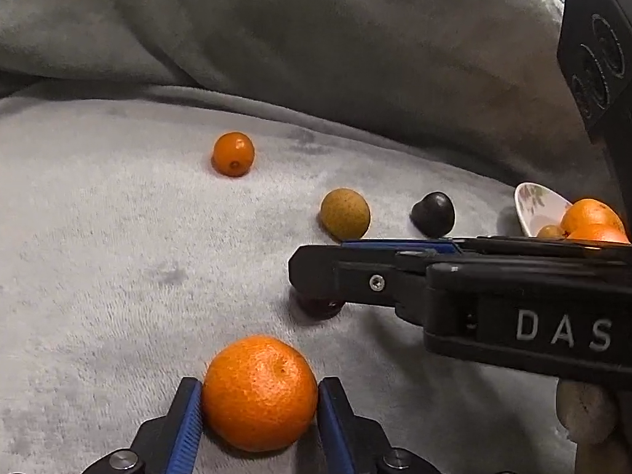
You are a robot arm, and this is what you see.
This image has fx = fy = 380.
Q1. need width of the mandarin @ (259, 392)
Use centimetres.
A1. roughly 3.5 centimetres

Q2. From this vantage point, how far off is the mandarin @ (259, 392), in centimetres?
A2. roughly 10.4 centimetres

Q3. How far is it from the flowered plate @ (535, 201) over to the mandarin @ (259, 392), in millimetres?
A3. roughly 287 millimetres

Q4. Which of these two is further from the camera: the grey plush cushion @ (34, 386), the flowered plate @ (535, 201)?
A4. the flowered plate

